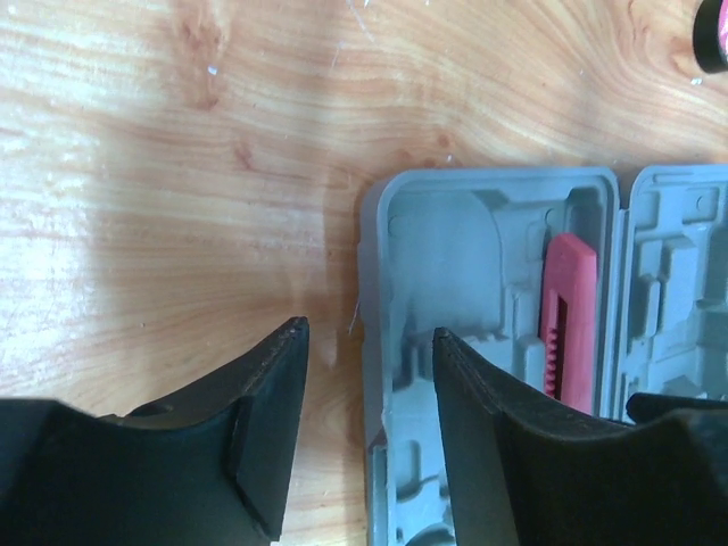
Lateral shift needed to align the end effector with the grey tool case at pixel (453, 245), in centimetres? right: 3
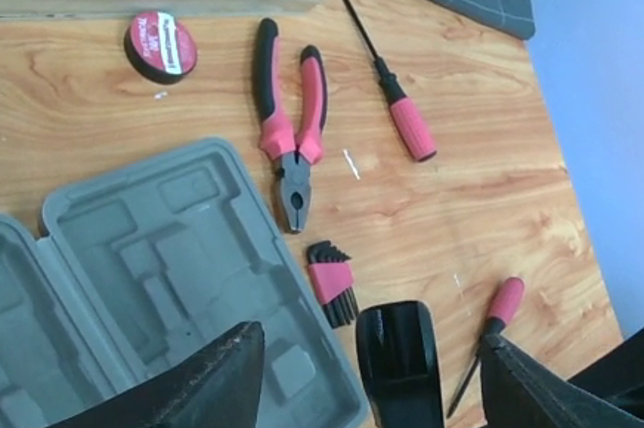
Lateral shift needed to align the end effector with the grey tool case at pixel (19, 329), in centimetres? left: 17
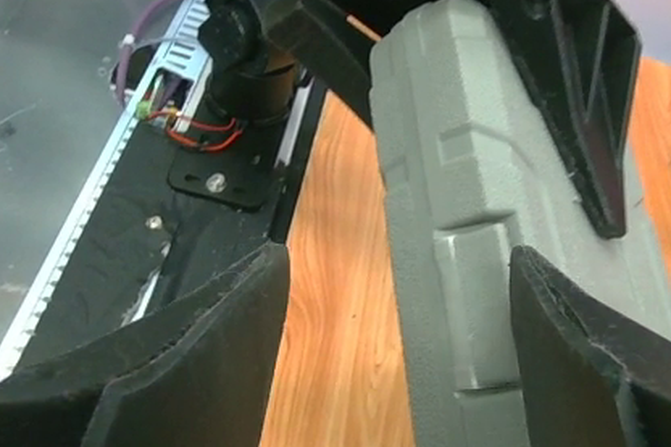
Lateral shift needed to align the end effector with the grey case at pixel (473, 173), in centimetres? right: 2
